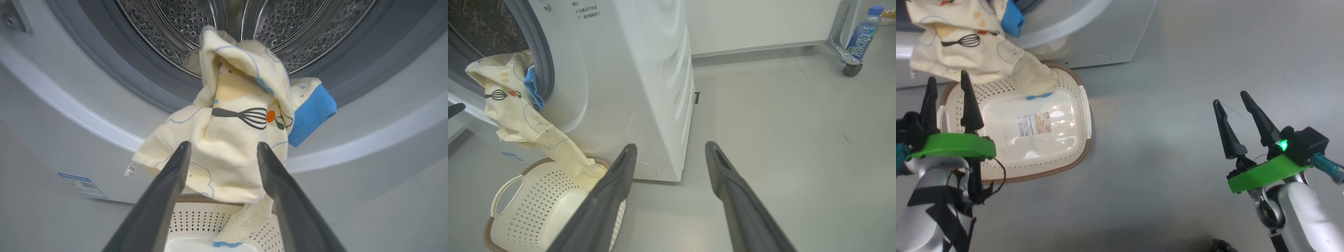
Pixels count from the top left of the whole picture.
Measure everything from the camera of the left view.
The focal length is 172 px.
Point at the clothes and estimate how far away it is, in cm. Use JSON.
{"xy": [231, 151], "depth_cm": 14.7}
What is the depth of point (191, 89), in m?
0.219
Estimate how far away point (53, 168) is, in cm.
26.0
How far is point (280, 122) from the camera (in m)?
0.168
